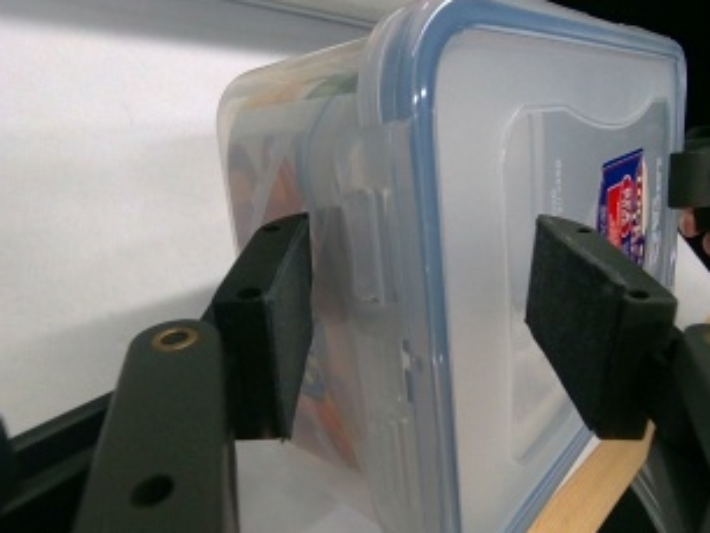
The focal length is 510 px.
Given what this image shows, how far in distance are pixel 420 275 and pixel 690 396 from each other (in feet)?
0.157

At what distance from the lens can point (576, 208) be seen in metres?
0.168

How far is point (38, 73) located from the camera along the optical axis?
194 mm

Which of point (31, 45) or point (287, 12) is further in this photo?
point (287, 12)

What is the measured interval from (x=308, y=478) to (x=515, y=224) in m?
0.102

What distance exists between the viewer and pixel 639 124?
0.194 metres

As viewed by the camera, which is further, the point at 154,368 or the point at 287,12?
the point at 287,12

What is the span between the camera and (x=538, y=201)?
145 millimetres

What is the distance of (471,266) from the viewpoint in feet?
0.376

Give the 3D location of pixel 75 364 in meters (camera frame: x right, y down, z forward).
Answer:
(-0.079, 0.028, 0.148)

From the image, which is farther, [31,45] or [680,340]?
[31,45]

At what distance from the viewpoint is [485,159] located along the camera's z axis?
113 mm

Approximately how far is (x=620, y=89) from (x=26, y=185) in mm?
206

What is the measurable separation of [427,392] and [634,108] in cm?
15.7

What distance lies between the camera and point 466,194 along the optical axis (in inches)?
4.23

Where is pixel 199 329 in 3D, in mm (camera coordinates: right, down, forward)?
(-24, 10, 79)

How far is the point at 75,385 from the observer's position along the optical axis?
145mm

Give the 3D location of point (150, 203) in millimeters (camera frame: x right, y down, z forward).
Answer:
(-74, -23, 189)

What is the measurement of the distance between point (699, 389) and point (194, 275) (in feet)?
0.519

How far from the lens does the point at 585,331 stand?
0.085 meters

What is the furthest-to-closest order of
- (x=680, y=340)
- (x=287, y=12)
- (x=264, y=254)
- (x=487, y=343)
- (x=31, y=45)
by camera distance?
(x=287, y=12) → (x=31, y=45) → (x=487, y=343) → (x=264, y=254) → (x=680, y=340)

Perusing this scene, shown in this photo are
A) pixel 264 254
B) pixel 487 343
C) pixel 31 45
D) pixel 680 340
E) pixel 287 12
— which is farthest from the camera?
pixel 287 12

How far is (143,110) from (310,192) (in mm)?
127
